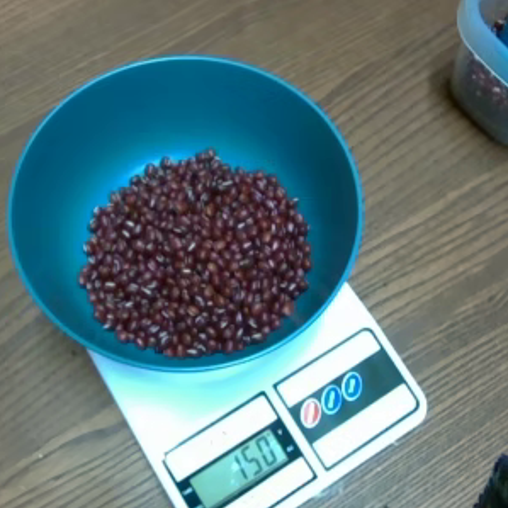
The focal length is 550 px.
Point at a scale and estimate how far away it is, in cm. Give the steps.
Pixel: (254, 430)
Opposite edges: (149, 460), (379, 328)
Span in the image = sqrt((379 - 149)**2 + (460 - 328)**2) = 265 px
Real span ~ 15.3 cm
Distance = focal length * real span / span in the image = 550 * 15.3 / 265 = 31.8 cm
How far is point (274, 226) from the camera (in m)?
0.311
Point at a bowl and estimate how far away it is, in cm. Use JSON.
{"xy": [175, 106], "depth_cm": 31.3}
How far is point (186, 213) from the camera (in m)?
0.313
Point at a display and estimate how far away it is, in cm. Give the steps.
Pixel: (243, 466)
Opposite edges: (199, 495), (279, 444)
Span in the image = sqrt((279 - 199)**2 + (495 - 444)**2) = 95 px
Real span ~ 5.2 cm
Distance = focal length * real span / span in the image = 550 * 5.2 / 95 = 30.1 cm
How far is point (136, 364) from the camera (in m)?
0.236
